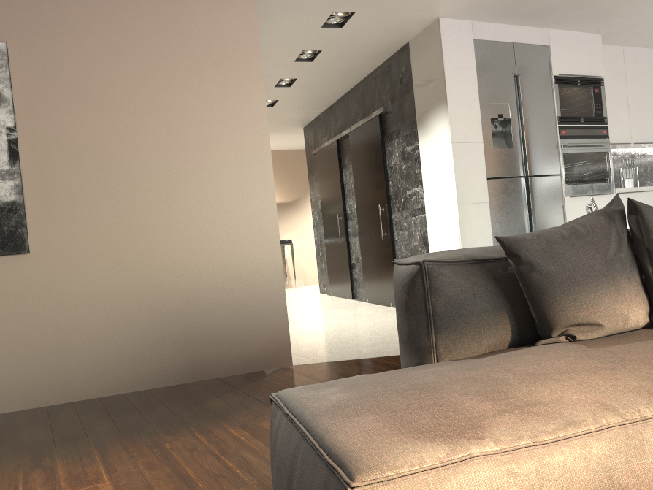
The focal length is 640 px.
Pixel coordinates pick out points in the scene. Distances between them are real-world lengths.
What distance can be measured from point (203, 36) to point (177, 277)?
1.48 metres

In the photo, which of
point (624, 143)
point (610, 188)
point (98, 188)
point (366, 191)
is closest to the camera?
point (98, 188)

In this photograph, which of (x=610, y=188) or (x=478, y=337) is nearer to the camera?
(x=478, y=337)

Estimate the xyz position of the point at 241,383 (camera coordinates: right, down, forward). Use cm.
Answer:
(-48, 79, 375)

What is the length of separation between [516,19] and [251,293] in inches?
131

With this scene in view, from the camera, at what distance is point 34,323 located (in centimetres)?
373

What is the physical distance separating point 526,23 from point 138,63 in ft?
11.2

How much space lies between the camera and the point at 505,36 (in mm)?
5493

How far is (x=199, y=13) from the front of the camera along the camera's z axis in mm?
4000

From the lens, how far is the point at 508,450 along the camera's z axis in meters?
1.07

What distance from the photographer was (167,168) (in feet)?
12.9

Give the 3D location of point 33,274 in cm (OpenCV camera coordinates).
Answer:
(-162, 16, 373)

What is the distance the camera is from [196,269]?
13.0ft

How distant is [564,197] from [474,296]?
14.1 ft

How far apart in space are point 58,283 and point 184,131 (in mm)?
1128

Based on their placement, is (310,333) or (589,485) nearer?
(589,485)

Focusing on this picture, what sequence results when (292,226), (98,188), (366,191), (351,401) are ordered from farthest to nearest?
(292,226)
(366,191)
(98,188)
(351,401)

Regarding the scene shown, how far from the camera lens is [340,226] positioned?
27.0 feet

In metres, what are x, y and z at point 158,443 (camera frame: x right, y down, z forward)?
(-0.69, 0.82, 2.72)

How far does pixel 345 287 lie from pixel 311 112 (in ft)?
7.81

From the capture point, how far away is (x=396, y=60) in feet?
20.1

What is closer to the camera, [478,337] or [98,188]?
[478,337]

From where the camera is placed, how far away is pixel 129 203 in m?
3.87
